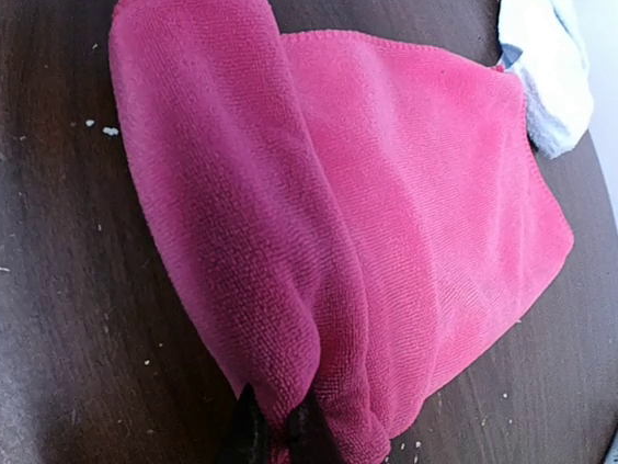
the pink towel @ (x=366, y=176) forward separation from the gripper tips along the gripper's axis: 53 mm
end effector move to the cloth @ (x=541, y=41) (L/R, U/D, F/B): 255 mm to the right / 117 mm up / 245 mm forward
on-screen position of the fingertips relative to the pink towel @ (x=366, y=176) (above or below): below
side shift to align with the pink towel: 30 mm to the right
